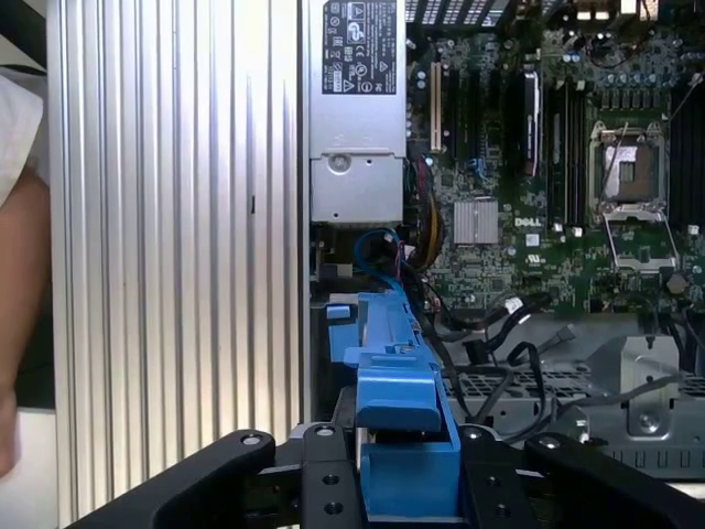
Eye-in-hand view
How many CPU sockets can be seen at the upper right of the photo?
There is one CPU socket.
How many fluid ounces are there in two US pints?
There are 32 US fluid ounces in two US pints.
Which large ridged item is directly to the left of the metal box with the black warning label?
A silvery ridged metal panel is directly to the left of the labelled box.
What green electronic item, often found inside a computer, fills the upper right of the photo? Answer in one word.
Motherboard
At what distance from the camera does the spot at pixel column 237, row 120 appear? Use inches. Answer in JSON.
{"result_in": 18.3}
